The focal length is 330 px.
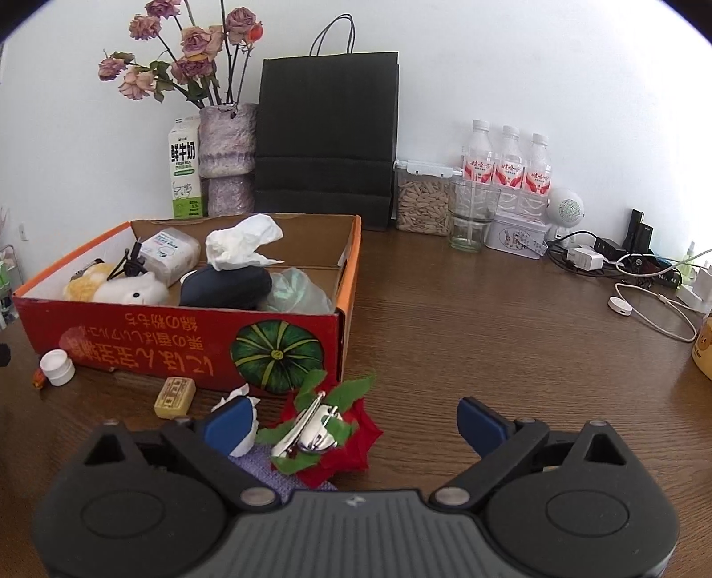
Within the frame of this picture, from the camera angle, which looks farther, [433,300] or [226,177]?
[226,177]

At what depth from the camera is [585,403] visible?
0.222m

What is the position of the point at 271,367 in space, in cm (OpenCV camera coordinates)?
(-5.4, 2.9, 20.2)

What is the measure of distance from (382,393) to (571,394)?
16.3cm

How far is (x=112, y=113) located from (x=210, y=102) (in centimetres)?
48.0

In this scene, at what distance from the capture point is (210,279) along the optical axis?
23.1 cm

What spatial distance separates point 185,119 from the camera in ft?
1.826

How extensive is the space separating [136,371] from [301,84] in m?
0.535

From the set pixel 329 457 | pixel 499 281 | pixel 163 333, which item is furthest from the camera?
pixel 499 281

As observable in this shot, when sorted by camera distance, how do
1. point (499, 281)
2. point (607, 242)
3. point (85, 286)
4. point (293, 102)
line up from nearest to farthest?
point (85, 286)
point (499, 281)
point (293, 102)
point (607, 242)

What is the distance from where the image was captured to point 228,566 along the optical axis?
0.119 ft

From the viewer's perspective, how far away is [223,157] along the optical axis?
1.783 feet

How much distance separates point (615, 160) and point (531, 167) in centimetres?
24.3

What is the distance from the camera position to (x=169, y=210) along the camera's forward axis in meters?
0.748

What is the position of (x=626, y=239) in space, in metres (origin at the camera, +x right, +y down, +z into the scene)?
(0.635, -0.192, 0.571)

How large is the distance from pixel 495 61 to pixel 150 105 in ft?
2.714

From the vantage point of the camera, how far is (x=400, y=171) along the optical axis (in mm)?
527

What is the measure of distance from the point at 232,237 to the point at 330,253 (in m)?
0.176

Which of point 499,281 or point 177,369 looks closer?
point 177,369

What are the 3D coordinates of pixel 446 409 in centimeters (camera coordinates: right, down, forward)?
(6.2, 6.2, 22.1)

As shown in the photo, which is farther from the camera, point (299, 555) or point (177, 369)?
point (177, 369)

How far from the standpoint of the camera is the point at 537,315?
0.346 meters

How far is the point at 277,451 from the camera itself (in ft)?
0.499
